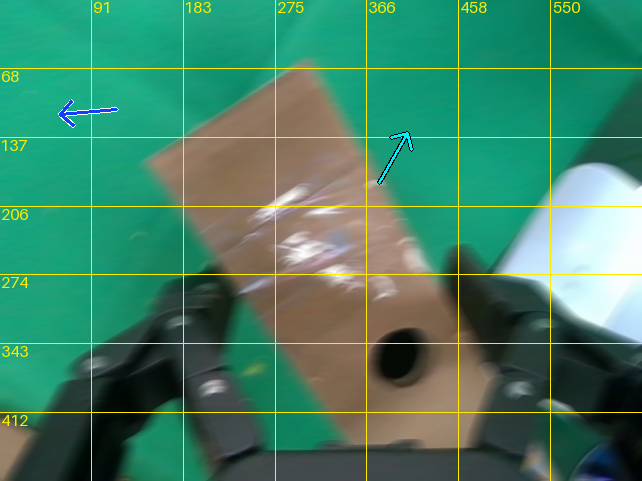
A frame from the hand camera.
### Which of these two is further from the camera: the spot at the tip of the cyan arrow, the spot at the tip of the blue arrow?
The spot at the tip of the cyan arrow

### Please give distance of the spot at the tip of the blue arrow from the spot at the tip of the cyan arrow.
277 mm

